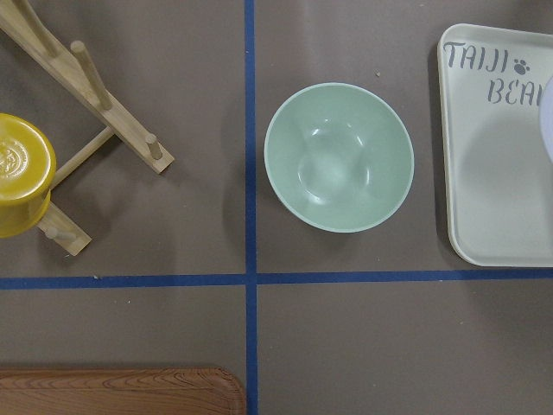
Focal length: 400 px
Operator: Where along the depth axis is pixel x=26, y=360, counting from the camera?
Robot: I'd estimate 33.3 cm.
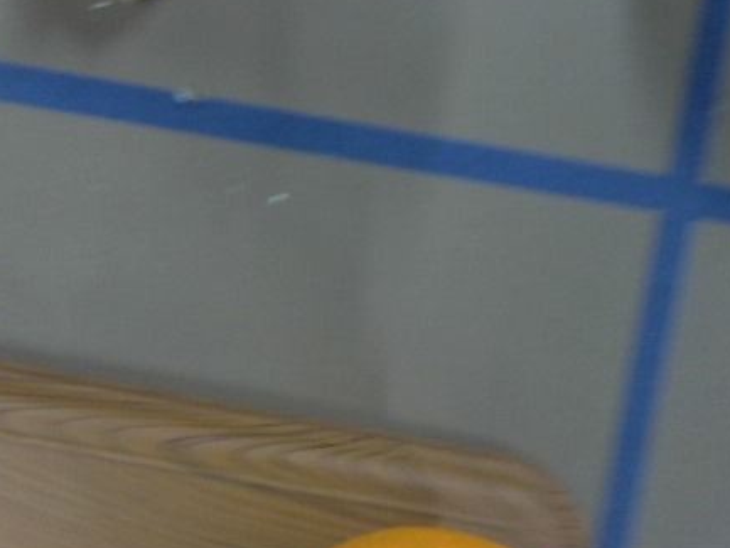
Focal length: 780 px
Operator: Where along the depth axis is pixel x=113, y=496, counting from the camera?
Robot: I'd estimate 19.2 cm.
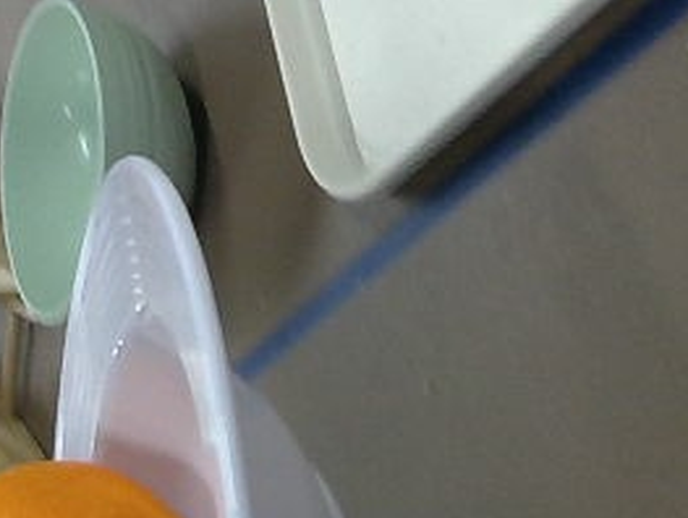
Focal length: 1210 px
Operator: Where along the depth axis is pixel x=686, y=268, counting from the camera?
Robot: I'd estimate 29.0 cm.
